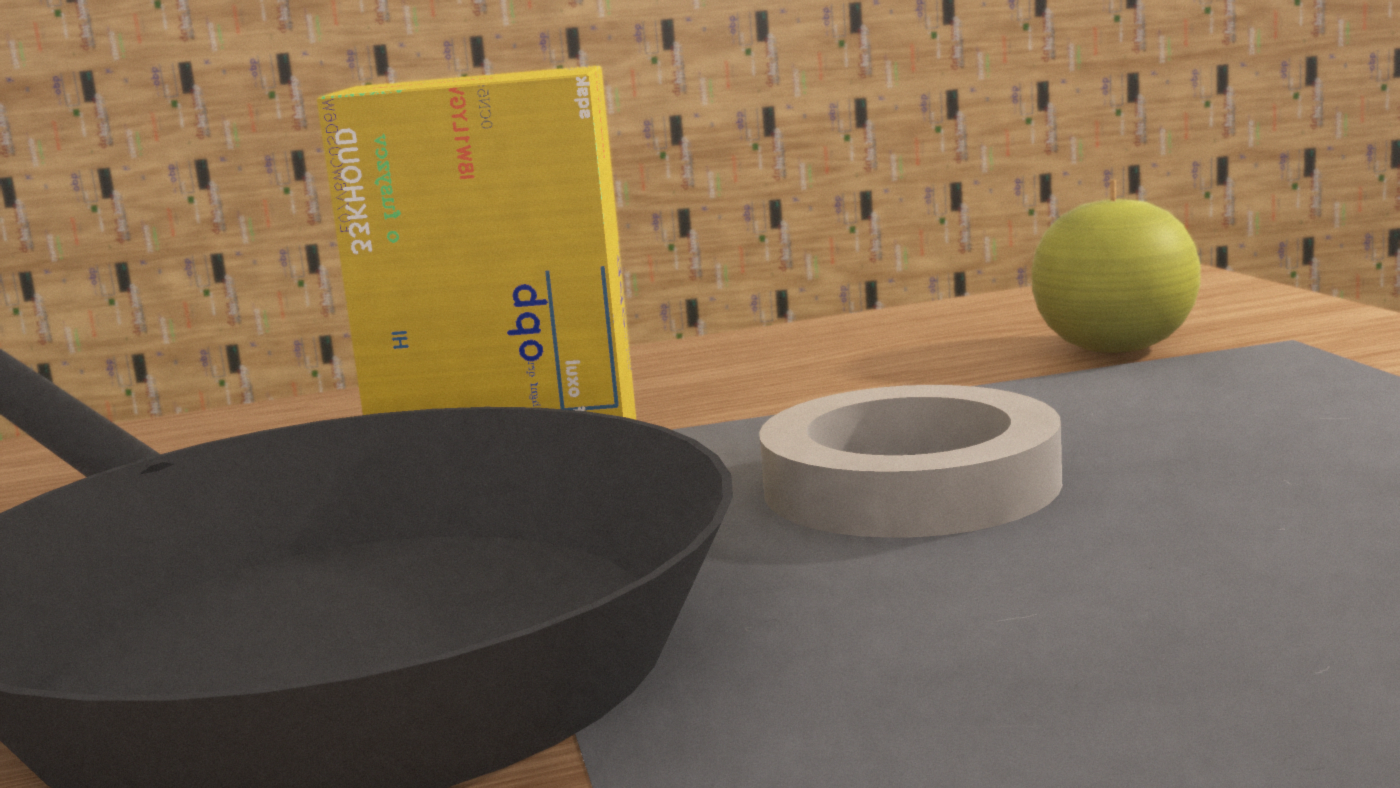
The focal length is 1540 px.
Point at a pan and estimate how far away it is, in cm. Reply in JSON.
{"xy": [338, 592], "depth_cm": 51.6}
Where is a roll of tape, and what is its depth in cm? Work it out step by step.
Pixel: (912, 482)
Edges: (762, 466), (1061, 456)
Span in the image = √((1061 − 762)² + (466 − 456)²) = 299 px
Physical span ≈ 10.7 cm
Depth = focal length × physical span / span in the image = 1540 × 10.7 / 299 = 55.1 cm
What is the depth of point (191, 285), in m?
3.614
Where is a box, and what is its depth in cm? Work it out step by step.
Pixel: (480, 242)
Edges: (458, 77), (491, 406)
Span in the image = √((491 − 458)² + (406 − 77)²) = 331 px
Physical span ≈ 12.5 cm
Depth = focal length × physical span / span in the image = 1540 × 12.5 / 331 = 58.2 cm
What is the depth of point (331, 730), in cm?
36.0
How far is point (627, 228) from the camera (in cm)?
366.6
